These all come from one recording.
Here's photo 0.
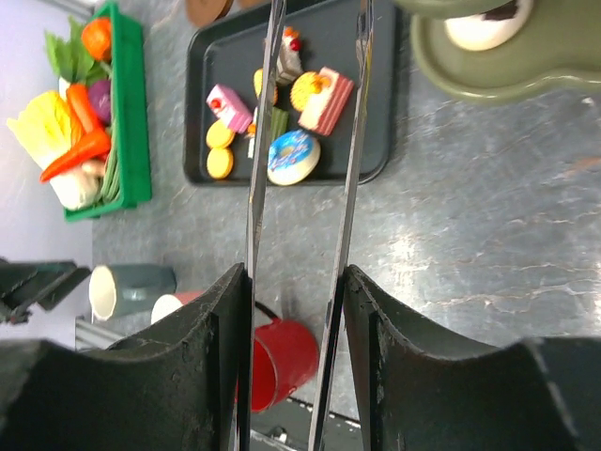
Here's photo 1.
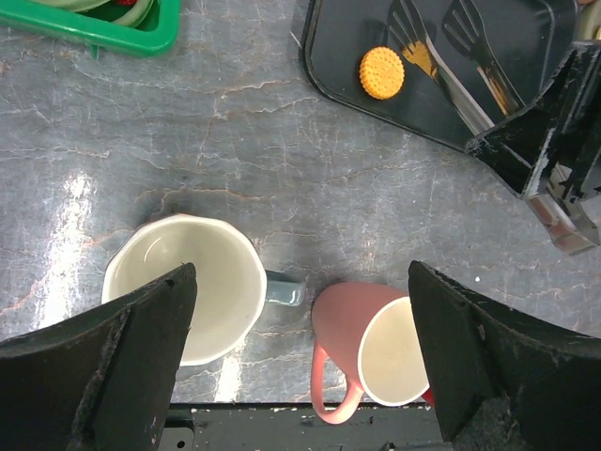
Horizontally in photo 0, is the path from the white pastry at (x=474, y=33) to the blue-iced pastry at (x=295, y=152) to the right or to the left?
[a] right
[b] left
b
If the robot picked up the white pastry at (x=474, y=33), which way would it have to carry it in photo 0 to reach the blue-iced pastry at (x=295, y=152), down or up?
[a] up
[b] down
b
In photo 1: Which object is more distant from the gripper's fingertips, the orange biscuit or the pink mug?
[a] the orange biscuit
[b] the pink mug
a
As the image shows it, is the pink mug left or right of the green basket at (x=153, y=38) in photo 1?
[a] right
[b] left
a
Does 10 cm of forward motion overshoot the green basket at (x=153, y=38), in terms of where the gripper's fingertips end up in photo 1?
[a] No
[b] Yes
a
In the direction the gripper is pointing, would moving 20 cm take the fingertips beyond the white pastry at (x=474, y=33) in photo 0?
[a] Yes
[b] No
b
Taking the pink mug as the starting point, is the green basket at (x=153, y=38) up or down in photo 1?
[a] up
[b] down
a
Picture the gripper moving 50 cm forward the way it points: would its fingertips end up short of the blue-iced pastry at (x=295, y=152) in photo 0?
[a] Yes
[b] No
b
